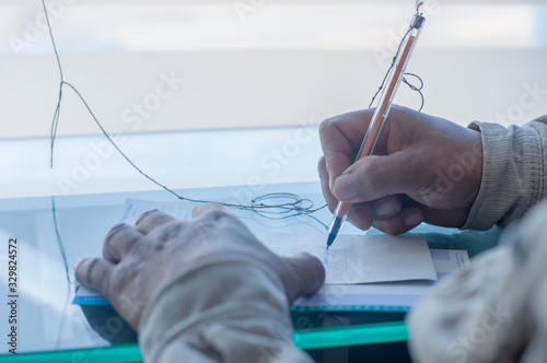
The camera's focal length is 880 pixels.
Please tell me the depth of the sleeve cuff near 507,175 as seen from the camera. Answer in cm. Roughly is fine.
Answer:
Approximately 50cm.
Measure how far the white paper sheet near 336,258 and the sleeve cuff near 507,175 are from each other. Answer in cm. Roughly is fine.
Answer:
Approximately 11cm.
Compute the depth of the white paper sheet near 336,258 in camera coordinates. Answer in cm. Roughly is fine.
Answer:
Approximately 48cm.
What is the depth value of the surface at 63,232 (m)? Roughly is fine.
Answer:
Approximately 0.50m.
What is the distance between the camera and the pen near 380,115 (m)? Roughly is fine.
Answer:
Approximately 0.52m.
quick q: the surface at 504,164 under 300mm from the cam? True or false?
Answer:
False.
